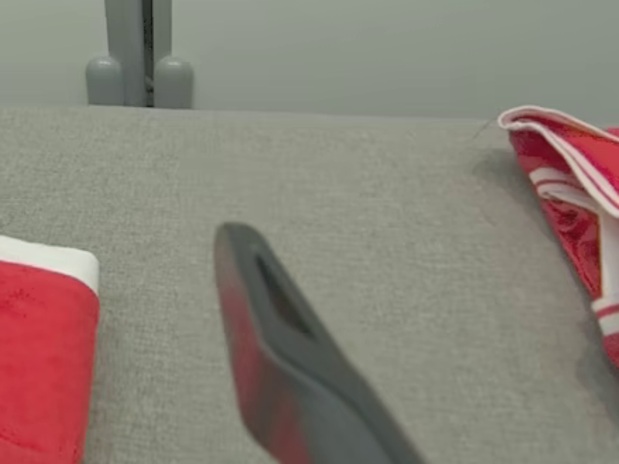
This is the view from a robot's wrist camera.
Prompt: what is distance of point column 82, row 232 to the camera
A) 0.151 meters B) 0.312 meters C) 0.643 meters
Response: B

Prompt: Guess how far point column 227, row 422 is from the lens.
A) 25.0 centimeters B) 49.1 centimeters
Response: A

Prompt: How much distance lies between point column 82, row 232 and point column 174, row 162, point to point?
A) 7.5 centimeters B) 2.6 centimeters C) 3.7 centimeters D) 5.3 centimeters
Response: A

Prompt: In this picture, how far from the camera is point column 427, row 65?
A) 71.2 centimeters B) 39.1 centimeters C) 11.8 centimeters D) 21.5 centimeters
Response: A

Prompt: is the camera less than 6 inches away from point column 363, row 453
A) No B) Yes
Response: B

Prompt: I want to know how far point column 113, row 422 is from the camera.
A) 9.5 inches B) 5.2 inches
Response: A

